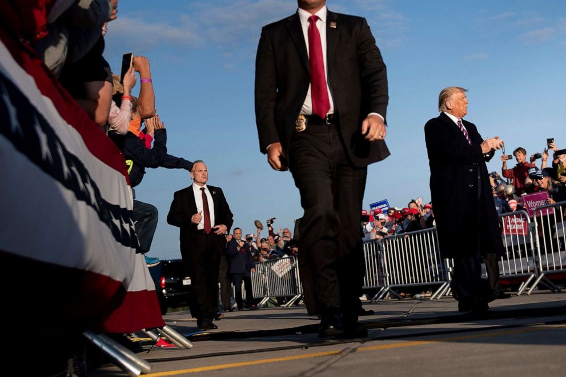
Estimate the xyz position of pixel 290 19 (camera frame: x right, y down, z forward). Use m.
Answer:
(0.05, -1.07, 5.00)

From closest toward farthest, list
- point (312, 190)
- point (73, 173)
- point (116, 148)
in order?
point (73, 173), point (116, 148), point (312, 190)

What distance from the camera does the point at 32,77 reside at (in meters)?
2.33

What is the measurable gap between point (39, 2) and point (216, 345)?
136 inches

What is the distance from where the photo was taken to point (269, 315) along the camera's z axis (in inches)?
492

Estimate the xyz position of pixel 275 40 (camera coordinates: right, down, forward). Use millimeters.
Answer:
(-47, -928, 4949)

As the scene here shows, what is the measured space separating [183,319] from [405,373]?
12303 millimetres

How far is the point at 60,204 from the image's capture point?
7.11ft

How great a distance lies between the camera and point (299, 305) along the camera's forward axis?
64.5ft

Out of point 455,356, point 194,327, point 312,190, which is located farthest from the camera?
point 194,327

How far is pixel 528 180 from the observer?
46.6 feet

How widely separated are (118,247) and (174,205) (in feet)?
23.5

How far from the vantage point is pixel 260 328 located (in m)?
8.10

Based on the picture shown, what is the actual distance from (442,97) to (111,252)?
577 centimetres

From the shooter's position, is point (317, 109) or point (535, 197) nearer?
point (317, 109)

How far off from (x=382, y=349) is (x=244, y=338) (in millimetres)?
2389

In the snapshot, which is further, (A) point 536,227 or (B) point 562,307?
(A) point 536,227

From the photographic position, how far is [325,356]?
3637mm

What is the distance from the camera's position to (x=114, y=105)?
520 centimetres

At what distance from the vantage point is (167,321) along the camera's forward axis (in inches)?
498

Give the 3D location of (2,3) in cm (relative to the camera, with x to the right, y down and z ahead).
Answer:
(-81, -53, 227)

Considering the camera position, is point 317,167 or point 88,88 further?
point 317,167

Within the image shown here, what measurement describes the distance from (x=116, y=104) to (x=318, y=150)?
1.58m
